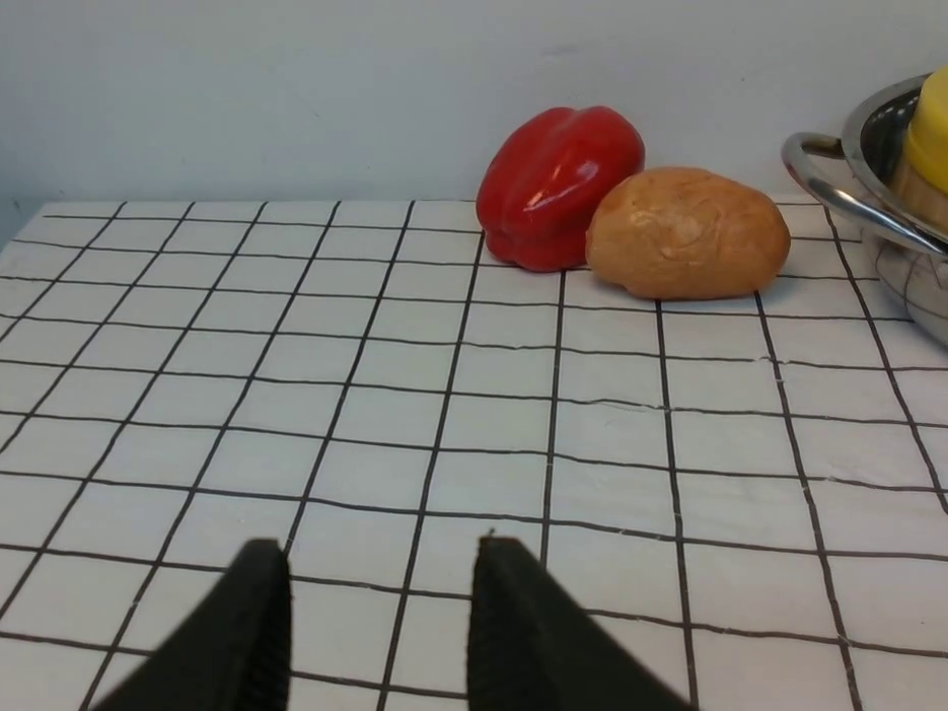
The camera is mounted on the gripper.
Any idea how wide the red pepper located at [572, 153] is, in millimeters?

Around 93 millimeters, I'd say.

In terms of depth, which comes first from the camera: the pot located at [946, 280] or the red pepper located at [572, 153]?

The pot, by the look of it.

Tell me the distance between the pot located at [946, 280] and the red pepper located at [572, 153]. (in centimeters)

approx 17.6 centimeters

